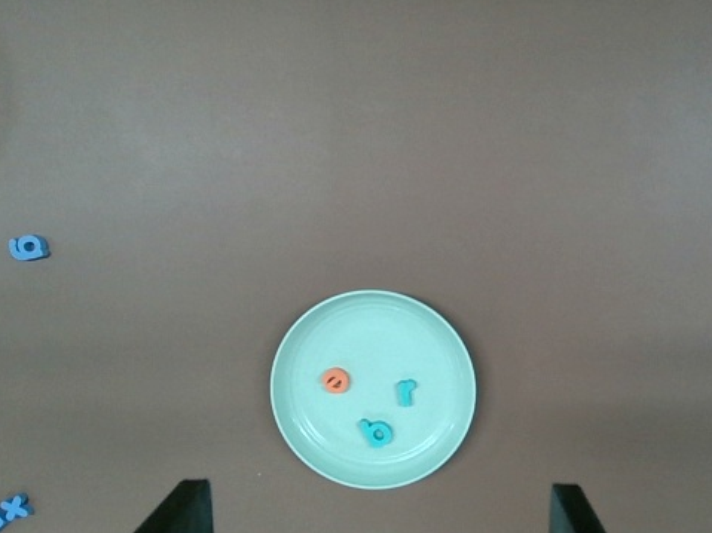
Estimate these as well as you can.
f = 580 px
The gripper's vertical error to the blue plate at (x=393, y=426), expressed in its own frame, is 0.13 metres down.
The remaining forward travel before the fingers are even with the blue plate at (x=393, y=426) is 0.40 metres.
